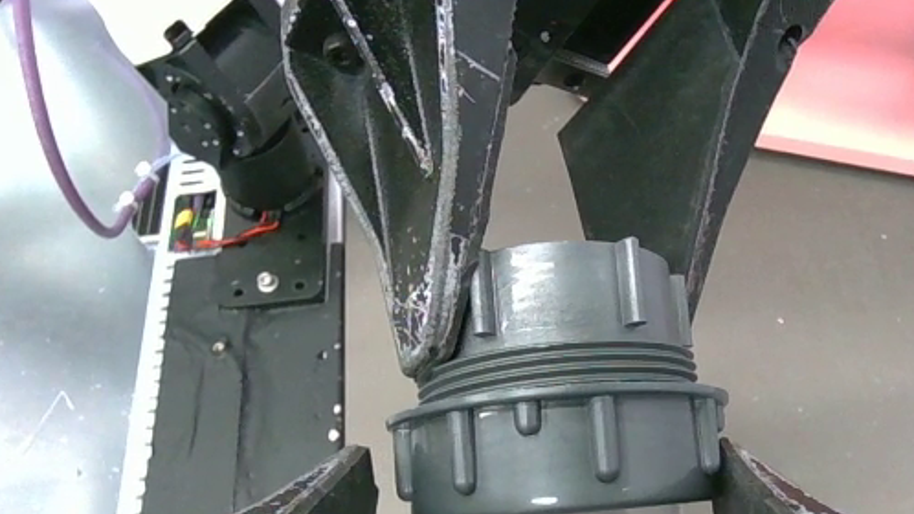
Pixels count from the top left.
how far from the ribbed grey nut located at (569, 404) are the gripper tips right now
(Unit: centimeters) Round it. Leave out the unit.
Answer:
3
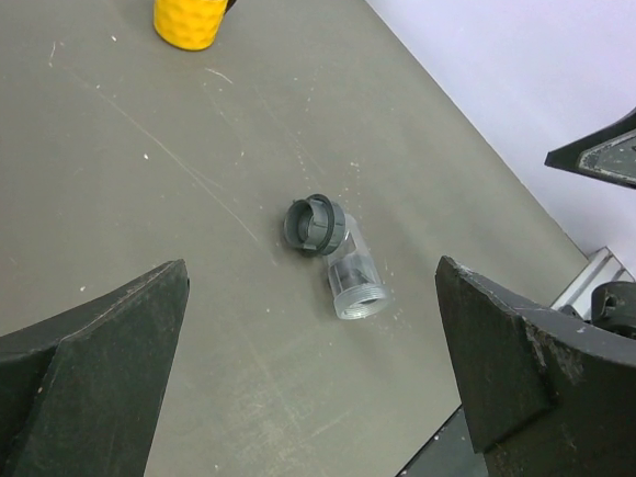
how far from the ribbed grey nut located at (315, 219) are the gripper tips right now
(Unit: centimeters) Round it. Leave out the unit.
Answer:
29
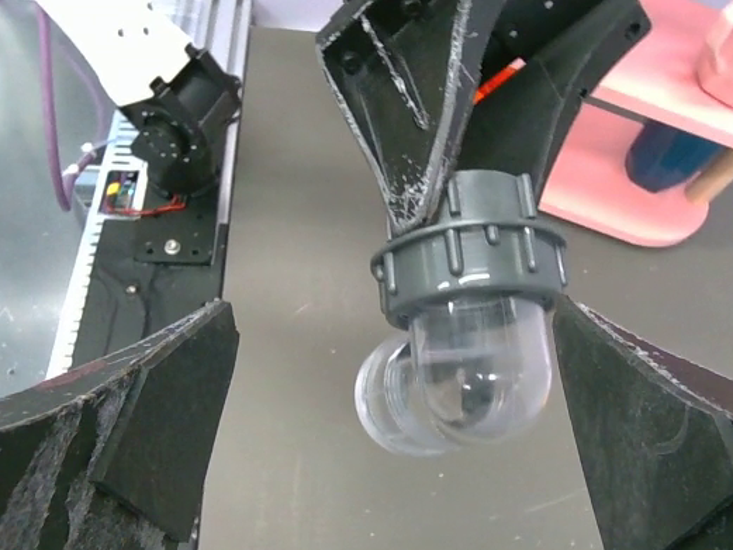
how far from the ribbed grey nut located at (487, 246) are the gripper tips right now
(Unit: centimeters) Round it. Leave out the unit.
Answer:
4
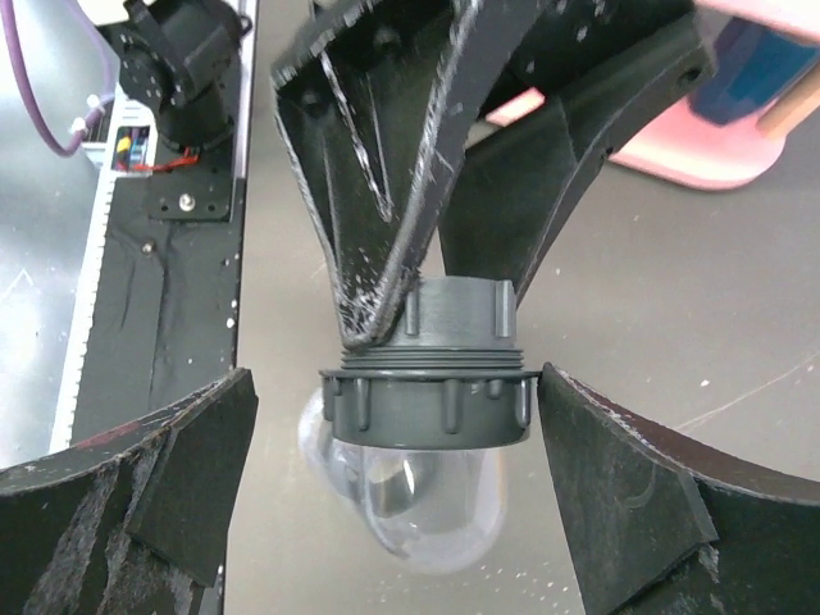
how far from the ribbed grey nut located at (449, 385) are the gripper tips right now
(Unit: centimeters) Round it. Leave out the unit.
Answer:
3
